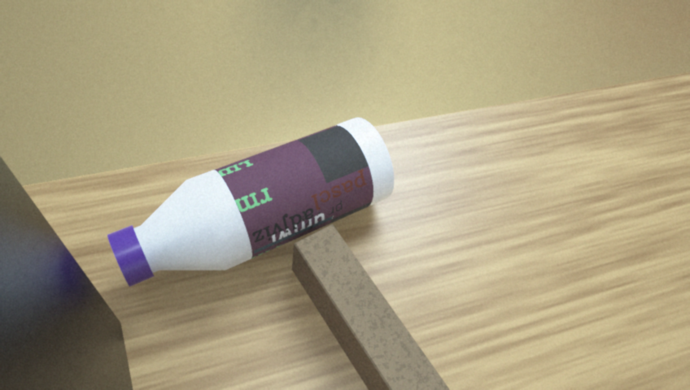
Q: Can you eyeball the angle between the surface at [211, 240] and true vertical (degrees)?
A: 38
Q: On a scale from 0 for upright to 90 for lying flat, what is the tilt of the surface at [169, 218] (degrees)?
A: 65
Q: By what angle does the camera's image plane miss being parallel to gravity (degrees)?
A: 56
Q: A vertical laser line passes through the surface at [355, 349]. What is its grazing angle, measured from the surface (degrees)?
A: 0
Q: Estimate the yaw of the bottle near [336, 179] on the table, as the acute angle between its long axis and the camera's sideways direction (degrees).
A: 30
